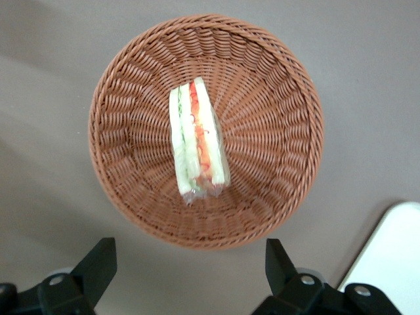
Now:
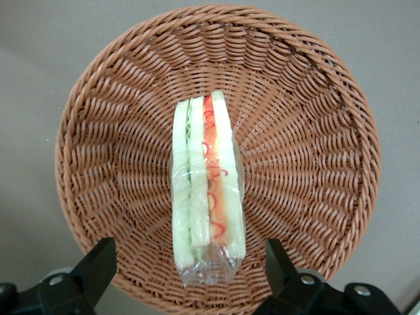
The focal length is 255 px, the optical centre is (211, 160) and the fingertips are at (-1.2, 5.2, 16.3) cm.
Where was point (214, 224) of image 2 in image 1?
[202, 164]
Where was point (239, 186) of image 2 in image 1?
[218, 139]
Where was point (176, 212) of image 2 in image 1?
[177, 161]
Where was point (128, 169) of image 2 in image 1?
[141, 146]
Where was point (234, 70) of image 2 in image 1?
[210, 60]
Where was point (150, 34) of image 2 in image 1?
[144, 43]
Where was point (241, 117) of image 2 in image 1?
[219, 95]
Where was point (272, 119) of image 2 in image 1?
[242, 93]
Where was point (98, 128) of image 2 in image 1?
[115, 117]
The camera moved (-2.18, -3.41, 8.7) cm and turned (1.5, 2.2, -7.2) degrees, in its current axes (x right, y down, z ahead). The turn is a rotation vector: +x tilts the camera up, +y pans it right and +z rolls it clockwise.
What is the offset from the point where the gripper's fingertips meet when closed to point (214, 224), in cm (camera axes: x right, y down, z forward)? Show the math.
Same point in image 1: (202, 164)
Lens distortion: small
Without the rotation = (202, 164) rotated by (-1.5, -2.2, 7.2) degrees = (191, 169)
Disparity in y = 169 − 224 = -55 px
Pixels from centre = 169 − 160 = 9 px
Depth = (focal length × move down − pixels from centre × move ahead) / disparity = (255 × (-3.41) − 9 × 8.7) / (-55) = (-869.55 − 78.3) / (-55) = -947.85 / (-55) = 17.2 cm
Right of the camera = (x − centre x) × depth / focal length = (214 − 211) × 17.2 / 255 = 0.2 cm
Down from the camera = (y − centre y) × depth / focal length = (224 − 160) × 17.2 / 255 = 4.3 cm
From the fingertips = (right, down, depth) − fingertips = (0.2, 4.3, 17.2) − (-1.2, 5.2, 16.3) = (1.4, -0.9, 0.9) cm
Would the fingertips close on that exact spot? maybe
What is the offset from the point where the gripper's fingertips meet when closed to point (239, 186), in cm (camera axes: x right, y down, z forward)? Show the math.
Same point in image 1: (218, 139)
Lens distortion: small
Without the rotation = (218, 139) rotated by (-1.5, -2.2, 7.2) degrees = (210, 146)
Disparity in y = 146 − 186 = -40 px
Pixels from centre = 146 − 160 = -14 px
Depth = (focal length × move down − pixels from centre × move ahead) / disparity = (255 × (-3.41) − (-14) × 8.7) / (-40) = (-869.55 − (-121.8)) / (-40) = -747.75 / (-40) = 18.7 cm
Right of the camera = (x − centre x) × depth / focal length = (239 − 211) × 18.7 / 255 = 2.1 cm
Down from the camera = (y − centre y) × depth / focal length = (186 − 160) × 18.7 / 255 = 1.9 cm
From the fingertips = (right, down, depth) − fingertips = (2.1, 1.9, 18.7) − (-1.2, 5.2, 16.3) = (3.3, -3.3, 2.4) cm
Would the fingertips close on that exact spot? no
